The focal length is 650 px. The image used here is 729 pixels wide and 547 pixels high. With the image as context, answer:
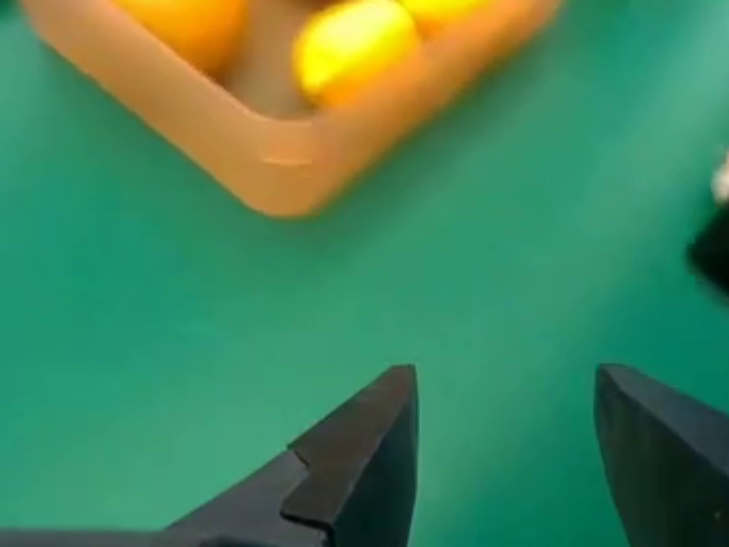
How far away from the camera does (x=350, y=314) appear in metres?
0.268

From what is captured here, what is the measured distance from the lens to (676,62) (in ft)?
1.272

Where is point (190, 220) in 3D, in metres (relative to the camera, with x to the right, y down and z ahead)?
(-0.072, -0.022, 0.285)

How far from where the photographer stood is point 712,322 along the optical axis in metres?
0.286

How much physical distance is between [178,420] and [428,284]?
0.113m

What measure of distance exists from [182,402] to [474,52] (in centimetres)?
21.3

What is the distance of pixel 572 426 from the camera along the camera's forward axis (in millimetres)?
251

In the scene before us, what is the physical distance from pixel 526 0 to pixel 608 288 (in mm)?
156

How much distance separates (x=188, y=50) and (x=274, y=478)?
0.872 ft

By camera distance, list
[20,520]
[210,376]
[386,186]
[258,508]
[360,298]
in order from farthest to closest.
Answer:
[386,186]
[360,298]
[210,376]
[20,520]
[258,508]

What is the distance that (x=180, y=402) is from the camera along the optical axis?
24.1cm

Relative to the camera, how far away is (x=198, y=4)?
29.2 centimetres

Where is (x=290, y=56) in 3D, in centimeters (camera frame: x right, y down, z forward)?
(-3.7, -11.1, 34.2)

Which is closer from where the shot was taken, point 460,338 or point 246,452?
point 246,452

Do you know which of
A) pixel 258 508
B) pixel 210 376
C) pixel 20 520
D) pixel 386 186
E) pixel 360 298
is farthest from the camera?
pixel 386 186

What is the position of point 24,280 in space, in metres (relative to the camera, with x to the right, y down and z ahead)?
(-0.127, 0.003, 0.262)

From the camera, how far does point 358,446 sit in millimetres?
75

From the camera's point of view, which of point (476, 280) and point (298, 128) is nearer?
point (298, 128)

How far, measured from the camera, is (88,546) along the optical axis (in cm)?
3.7

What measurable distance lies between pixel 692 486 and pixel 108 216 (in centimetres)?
26.0

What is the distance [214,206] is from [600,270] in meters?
0.177

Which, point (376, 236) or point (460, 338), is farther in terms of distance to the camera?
point (376, 236)

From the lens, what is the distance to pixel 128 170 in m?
0.295
